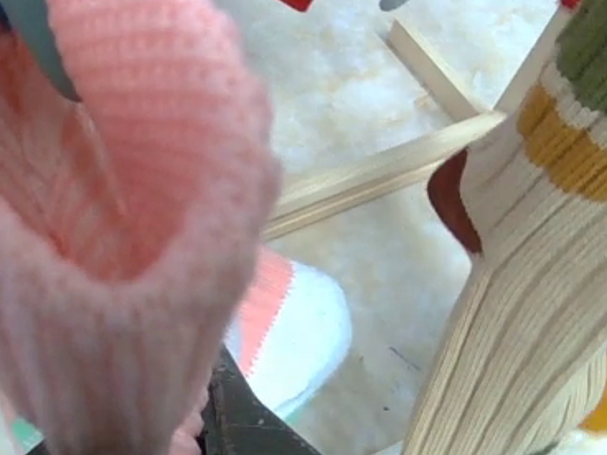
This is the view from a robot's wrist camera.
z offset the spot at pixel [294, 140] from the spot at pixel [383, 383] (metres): 0.098
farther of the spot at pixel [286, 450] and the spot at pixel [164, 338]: spot at pixel [286, 450]
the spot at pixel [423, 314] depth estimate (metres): 0.508
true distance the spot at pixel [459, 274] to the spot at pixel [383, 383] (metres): 0.107
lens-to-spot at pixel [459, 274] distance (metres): 0.533
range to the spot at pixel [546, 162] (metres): 0.224
